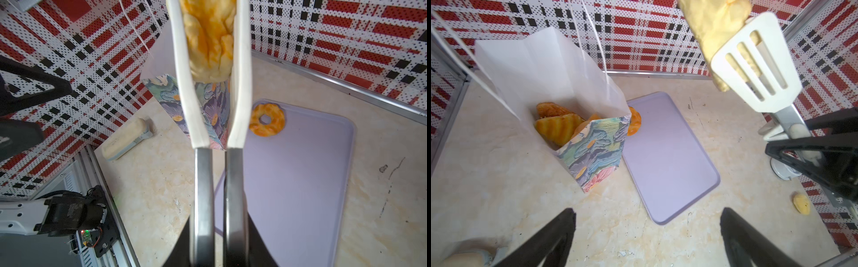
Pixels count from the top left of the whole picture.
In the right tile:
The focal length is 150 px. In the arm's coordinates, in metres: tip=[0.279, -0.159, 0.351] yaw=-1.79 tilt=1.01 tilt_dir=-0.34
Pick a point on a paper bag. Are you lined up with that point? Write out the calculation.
Paper bag: pixel (592, 147)
Going straight down, the gripper lands at: (620, 225)
Error right in the image ≈ -0.064 m
Error up in the image ≈ 0.105 m
Image right, in the arm's axes = (cos(yaw), sin(yaw)) = (cos(-1.79), sin(-1.79)) = (-0.217, -0.976)
Image up, in the arm's axes = (-sin(yaw), cos(yaw)) = (0.976, -0.217)
Move = error right · image right + error up · image up = -0.064 · (-0.217, -0.976) + 0.105 · (0.976, -0.217) = (0.116, 0.040) m
Goal = tip + move = (0.279, -0.159) + (0.116, 0.040) = (0.395, -0.119) m
Length of the move = √(0.116² + 0.040²) = 0.123 m
Lined up (within 0.02 m)? 0.123 ≥ 0.02, so no
